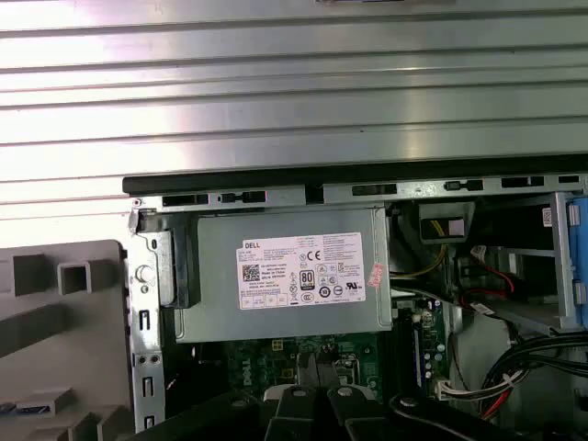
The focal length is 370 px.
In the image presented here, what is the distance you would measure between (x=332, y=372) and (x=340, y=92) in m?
0.320

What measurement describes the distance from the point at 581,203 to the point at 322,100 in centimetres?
25.0

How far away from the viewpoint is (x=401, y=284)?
1.202ft

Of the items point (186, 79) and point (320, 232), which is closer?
point (320, 232)

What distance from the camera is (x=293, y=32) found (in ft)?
1.266

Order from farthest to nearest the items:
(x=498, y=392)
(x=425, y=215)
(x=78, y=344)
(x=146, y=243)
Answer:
(x=78, y=344), (x=498, y=392), (x=425, y=215), (x=146, y=243)

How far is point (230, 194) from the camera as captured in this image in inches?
8.43

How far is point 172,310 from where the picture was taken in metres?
0.218

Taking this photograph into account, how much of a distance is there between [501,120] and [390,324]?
0.958ft

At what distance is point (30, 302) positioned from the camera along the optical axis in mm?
366

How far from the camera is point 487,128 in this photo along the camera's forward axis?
0.389 metres

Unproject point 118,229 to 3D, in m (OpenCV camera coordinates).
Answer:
(-0.181, 0.004, 0.377)

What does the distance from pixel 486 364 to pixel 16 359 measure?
0.486m

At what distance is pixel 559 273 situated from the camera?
223 mm

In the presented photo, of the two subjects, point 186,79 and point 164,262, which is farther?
point 186,79

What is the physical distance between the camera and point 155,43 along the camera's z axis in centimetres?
38.3

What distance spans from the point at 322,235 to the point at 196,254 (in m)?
0.078

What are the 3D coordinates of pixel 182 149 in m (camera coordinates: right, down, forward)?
(-0.115, -0.080, 0.381)

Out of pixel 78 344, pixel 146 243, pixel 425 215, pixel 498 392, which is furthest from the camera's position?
pixel 78 344

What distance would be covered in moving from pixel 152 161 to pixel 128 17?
156 mm

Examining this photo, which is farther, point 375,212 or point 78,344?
point 78,344

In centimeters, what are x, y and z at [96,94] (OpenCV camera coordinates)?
(-20.7, -13.9, 38.1)

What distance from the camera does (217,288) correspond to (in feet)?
0.731
